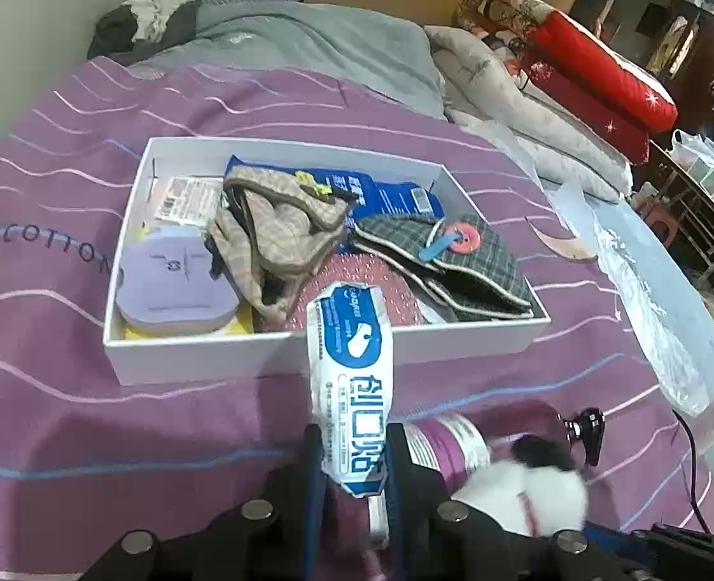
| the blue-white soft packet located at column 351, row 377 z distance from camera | 115 mm |
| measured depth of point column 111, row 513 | 110 mm |
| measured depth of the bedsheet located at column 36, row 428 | 115 mm |
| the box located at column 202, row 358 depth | 170 mm |
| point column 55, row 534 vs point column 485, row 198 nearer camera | Point column 55, row 534 |
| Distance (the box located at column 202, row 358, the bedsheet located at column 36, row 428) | 86 mm |
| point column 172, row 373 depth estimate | 170 mm |
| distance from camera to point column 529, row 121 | 716 mm |
